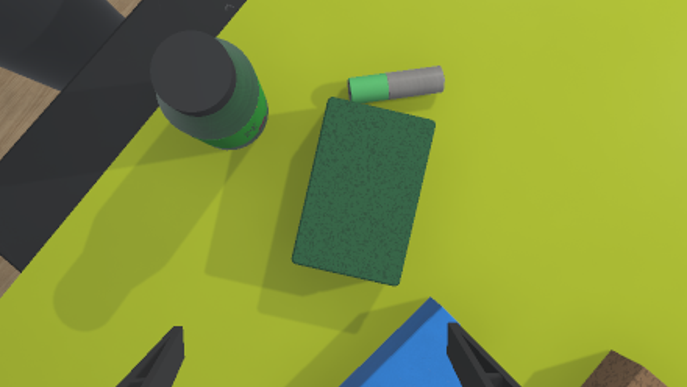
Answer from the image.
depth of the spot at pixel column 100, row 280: 0.31 meters
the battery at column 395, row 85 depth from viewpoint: 0.31 meters
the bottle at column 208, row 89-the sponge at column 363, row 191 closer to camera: The bottle
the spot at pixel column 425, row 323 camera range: 0.30 meters
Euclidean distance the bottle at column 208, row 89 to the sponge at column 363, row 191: 0.10 meters
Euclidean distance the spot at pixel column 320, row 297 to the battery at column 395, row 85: 0.12 meters
